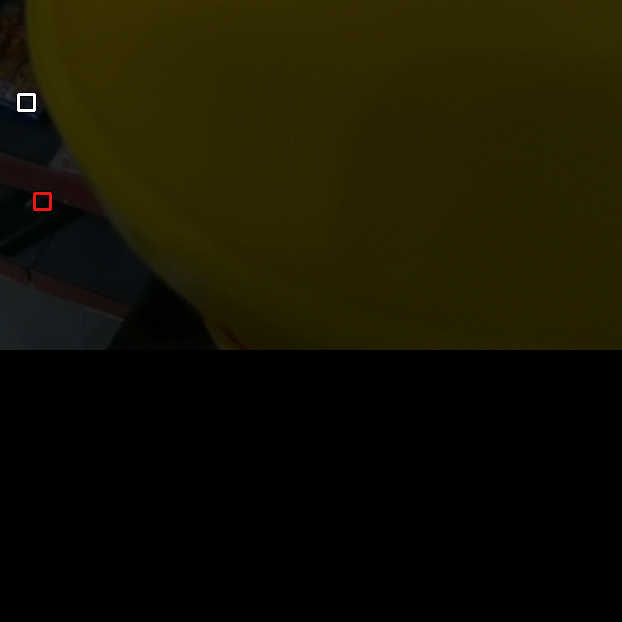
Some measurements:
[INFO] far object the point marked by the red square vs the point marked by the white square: point marked by the red square
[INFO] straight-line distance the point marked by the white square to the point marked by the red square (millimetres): 451
